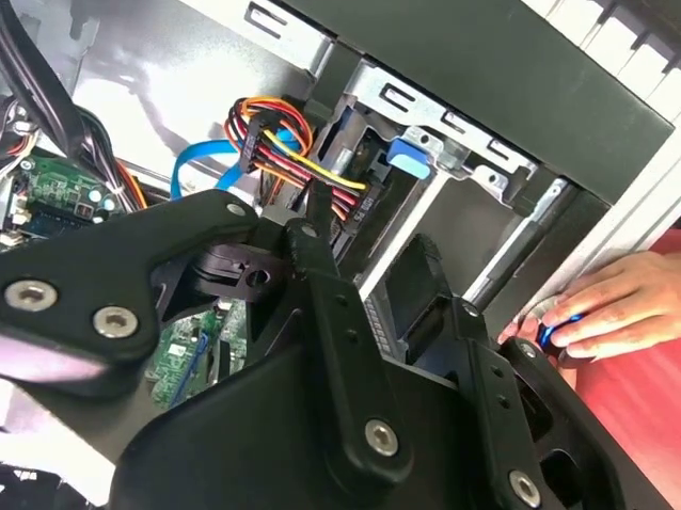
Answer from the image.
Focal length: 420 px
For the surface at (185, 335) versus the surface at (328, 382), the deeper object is the surface at (185, 335).
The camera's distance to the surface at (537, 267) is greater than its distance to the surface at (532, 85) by 42 millimetres.
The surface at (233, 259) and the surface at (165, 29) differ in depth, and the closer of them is the surface at (233, 259).
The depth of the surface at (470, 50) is 131 millimetres.
